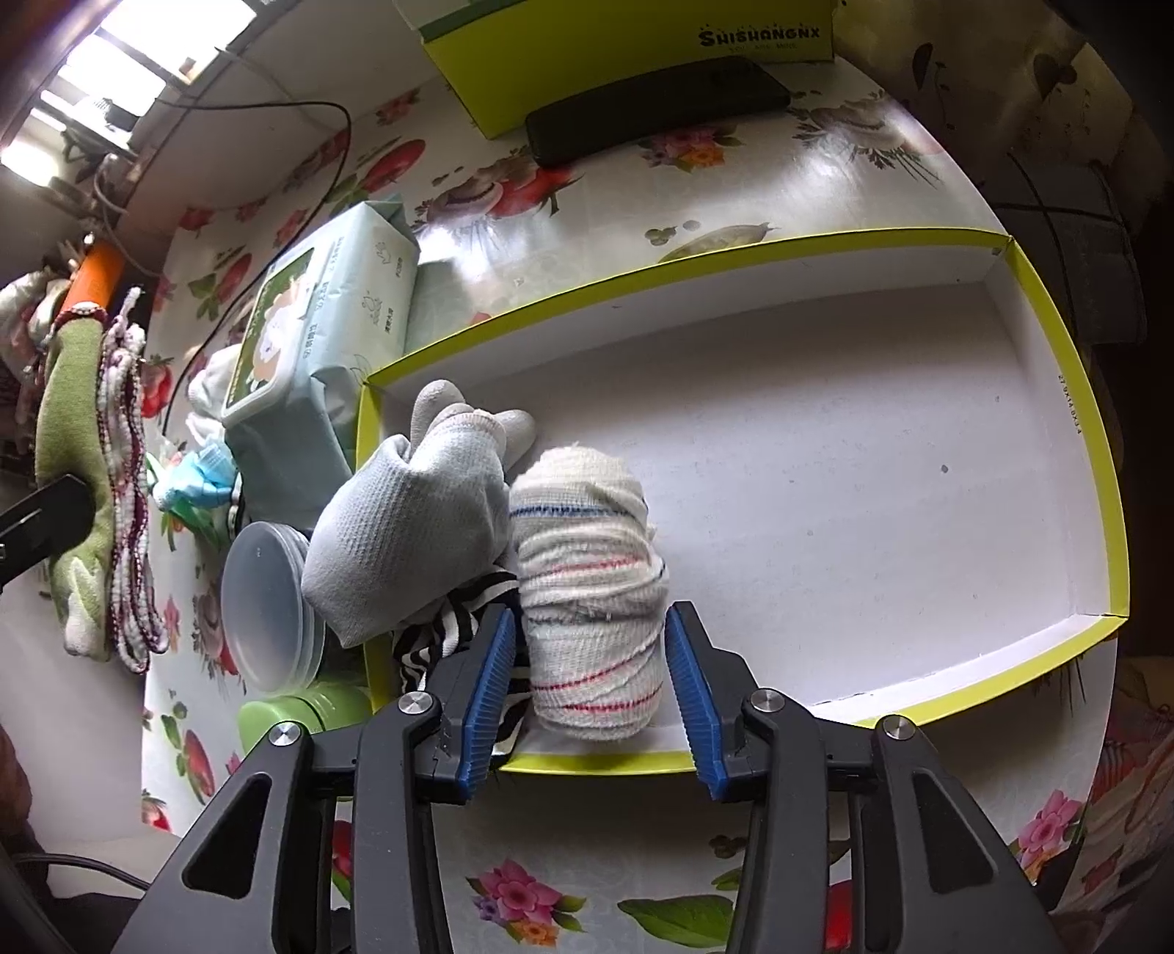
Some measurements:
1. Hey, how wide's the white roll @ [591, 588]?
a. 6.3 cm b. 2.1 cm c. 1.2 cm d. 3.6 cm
d.
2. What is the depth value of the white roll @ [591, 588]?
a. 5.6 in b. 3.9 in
b.
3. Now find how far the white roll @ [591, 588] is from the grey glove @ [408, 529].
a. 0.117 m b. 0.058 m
b.
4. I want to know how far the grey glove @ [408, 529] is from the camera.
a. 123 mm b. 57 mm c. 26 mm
a.
